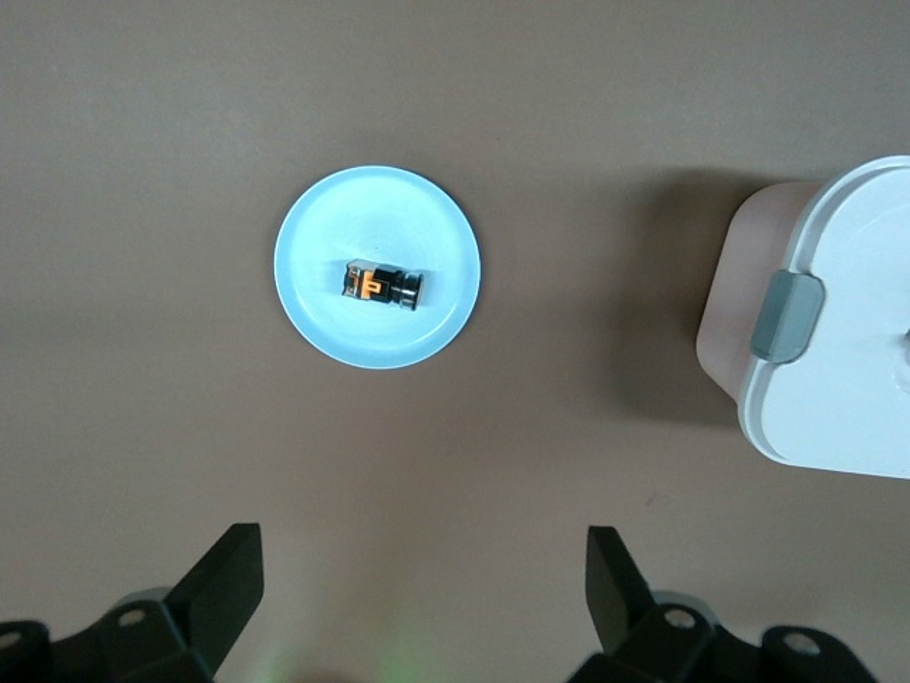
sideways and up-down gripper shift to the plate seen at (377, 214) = Left 6.4 cm and up 15.2 cm.
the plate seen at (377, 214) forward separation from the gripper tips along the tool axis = 34.4 cm.
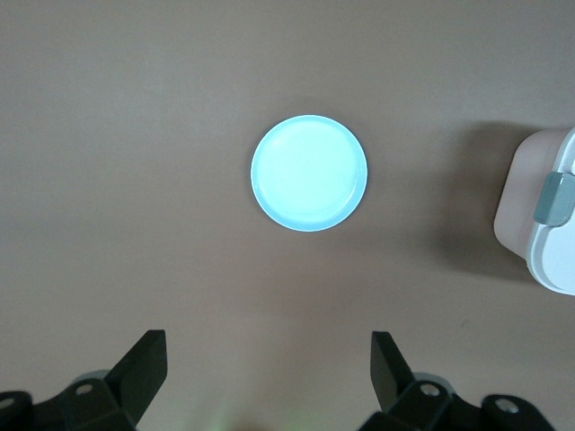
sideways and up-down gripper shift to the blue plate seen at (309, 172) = Right 4.1 cm and up 10.2 cm.
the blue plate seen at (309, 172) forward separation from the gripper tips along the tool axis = 41.3 cm.
